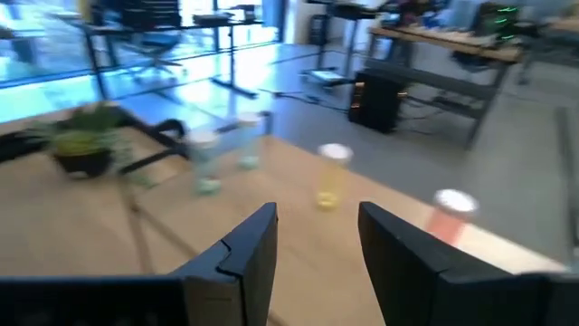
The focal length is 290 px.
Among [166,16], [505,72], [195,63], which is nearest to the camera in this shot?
[166,16]

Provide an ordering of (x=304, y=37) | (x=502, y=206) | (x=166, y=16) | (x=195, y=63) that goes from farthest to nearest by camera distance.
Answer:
(x=304, y=37), (x=195, y=63), (x=166, y=16), (x=502, y=206)

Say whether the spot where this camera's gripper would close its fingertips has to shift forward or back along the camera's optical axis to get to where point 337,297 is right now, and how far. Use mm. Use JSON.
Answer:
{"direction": "forward", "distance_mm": 103}

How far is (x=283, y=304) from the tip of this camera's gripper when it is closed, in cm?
12.5

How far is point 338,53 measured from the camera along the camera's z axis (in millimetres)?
4768

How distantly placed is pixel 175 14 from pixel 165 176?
7.253ft

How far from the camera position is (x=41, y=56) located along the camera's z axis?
119.86 inches

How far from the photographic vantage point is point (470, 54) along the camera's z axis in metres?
2.70

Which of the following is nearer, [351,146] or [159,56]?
[351,146]

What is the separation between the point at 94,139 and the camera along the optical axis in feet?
1.66

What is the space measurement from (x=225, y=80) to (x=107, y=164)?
3337 millimetres

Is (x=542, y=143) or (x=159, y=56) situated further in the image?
(x=159, y=56)

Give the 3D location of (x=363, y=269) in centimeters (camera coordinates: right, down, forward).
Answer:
(5.4, 8.5, 23.5)

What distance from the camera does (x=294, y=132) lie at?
2724 mm

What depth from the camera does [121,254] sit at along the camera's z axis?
0.40 meters

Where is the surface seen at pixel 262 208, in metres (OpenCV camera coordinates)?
(-0.011, 0.015, 0.099)

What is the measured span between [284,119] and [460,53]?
1.85 m

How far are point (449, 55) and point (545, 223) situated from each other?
1885mm

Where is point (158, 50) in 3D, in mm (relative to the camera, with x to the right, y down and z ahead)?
(-1631, -1352, 3477)

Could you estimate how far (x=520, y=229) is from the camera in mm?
1850

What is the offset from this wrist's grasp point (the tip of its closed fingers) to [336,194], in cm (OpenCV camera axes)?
(3.1, 1.2, 18.3)

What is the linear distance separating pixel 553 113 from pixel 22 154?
16.109 feet

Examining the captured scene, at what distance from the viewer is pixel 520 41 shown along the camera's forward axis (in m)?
2.58

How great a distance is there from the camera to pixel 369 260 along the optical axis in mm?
95

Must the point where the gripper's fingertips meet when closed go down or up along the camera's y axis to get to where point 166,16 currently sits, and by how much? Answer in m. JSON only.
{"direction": "up", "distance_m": 1.144}

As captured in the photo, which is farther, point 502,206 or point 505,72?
point 505,72

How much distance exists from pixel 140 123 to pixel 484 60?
3.01m
